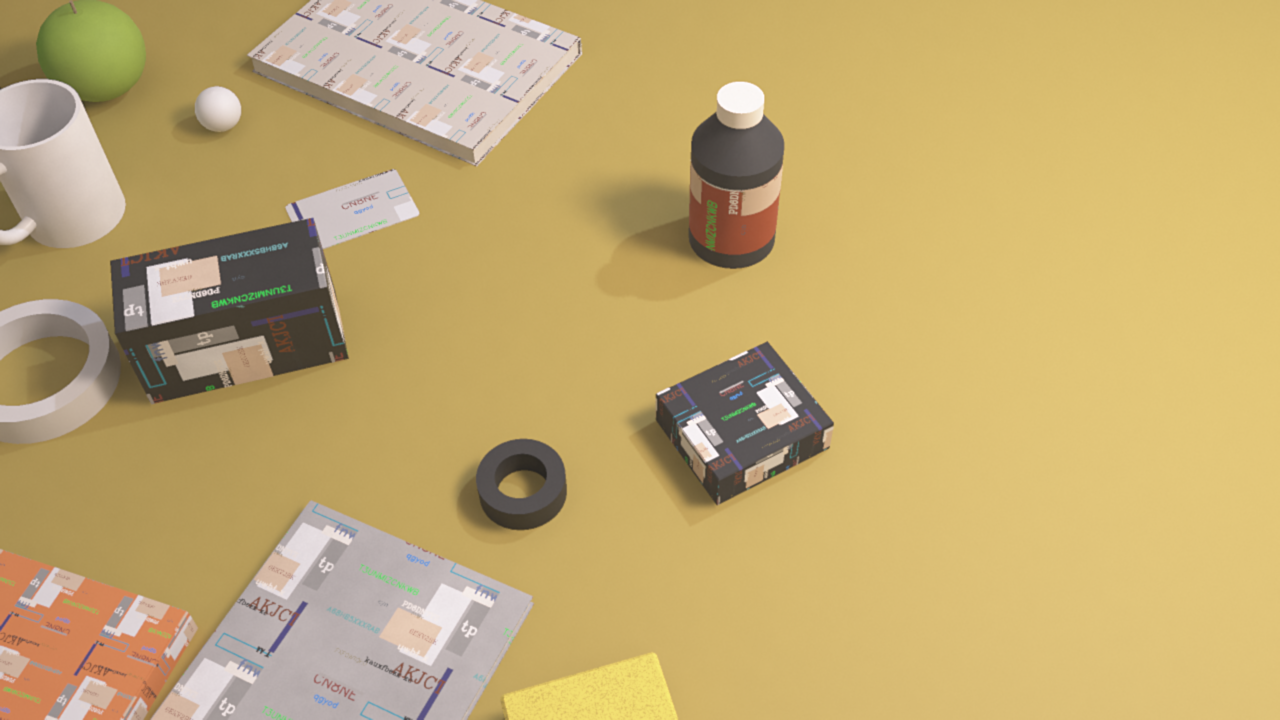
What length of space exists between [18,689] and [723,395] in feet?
1.42

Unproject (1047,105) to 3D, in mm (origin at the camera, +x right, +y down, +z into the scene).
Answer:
(318, -198, 1028)

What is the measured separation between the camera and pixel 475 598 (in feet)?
2.50

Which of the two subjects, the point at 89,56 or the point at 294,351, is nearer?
the point at 294,351

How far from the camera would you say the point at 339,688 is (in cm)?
72.8

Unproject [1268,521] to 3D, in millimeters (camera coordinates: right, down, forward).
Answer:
(380, 98, 798)

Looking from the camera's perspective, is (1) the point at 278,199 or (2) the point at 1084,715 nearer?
(2) the point at 1084,715

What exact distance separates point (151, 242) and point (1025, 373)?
618mm

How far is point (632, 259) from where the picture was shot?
3.064 feet

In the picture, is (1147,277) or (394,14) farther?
(394,14)

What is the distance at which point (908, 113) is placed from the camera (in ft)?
3.36

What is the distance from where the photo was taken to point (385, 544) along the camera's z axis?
784 millimetres

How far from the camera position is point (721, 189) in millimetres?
868

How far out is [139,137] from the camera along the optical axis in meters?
1.02

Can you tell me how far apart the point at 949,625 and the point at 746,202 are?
302 millimetres

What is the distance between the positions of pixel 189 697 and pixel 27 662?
9.2cm

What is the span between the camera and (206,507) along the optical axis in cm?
81.2
